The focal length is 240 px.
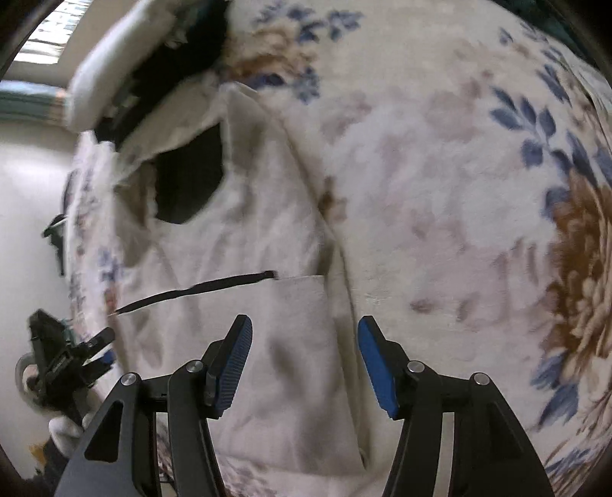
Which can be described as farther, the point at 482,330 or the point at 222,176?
the point at 222,176

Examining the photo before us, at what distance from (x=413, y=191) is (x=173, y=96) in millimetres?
356

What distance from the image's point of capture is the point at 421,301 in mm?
130

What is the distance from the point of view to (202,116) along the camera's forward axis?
222 mm

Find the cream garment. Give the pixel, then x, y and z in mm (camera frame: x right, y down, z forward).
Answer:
(268, 245), at (-28, -8, 174)

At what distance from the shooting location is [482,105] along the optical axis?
0.11m

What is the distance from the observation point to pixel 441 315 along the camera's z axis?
12.4 centimetres

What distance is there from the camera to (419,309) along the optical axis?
0.427ft

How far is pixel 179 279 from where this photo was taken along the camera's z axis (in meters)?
0.22

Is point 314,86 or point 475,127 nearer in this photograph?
point 475,127

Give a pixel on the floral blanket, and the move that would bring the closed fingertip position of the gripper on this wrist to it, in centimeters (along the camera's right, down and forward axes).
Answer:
(440, 172), offset (8.5, -9.0, -0.2)

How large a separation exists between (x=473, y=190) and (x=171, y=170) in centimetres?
29.6

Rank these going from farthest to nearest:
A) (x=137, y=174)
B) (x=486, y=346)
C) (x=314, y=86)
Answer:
(x=137, y=174), (x=314, y=86), (x=486, y=346)

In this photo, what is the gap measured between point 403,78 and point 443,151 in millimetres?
71

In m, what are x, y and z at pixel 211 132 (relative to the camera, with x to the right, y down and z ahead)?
(-0.101, -0.132, 0.213)

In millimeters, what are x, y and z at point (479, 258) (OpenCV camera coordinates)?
(106, 1, 116)

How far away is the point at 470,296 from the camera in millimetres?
117

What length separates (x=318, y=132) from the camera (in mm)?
164

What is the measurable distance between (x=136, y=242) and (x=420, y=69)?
35.6cm
